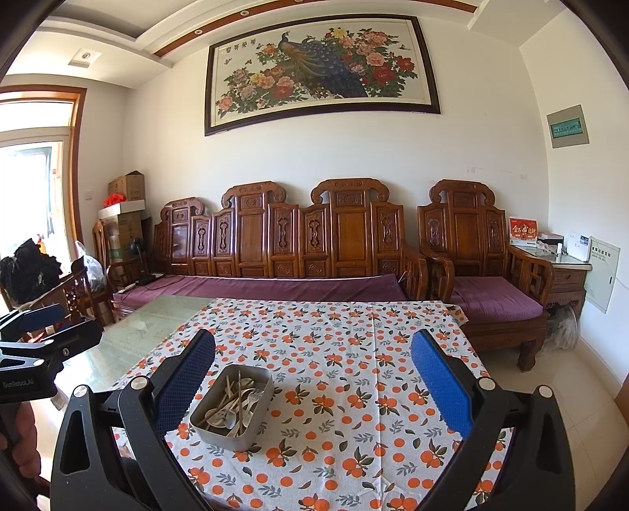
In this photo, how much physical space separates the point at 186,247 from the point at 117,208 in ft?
2.576

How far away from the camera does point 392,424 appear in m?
0.392

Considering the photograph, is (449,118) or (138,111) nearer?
(449,118)

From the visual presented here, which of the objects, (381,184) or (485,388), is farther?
(381,184)

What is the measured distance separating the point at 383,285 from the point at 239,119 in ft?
5.297

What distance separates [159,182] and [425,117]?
2351 millimetres

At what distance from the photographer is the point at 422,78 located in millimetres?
1235

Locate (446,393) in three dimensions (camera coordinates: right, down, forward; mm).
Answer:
(53, 51, 75)

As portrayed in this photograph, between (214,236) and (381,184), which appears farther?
(214,236)

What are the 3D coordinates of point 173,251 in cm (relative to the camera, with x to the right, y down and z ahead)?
(-125.1, -12.2, 191.3)

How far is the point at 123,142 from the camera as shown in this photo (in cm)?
186.4

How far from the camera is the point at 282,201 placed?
5.502 feet

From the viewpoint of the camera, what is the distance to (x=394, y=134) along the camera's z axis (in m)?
1.435

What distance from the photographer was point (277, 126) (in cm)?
157.4

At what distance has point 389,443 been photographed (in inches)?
13.67

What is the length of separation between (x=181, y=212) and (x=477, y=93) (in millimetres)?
2656

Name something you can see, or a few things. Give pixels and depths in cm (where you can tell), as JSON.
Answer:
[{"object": "metal tin", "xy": [233, 407], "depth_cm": 43.3}, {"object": "bare glass tabletop", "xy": [157, 322]}]

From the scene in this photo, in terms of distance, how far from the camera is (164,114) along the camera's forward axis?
1694 mm
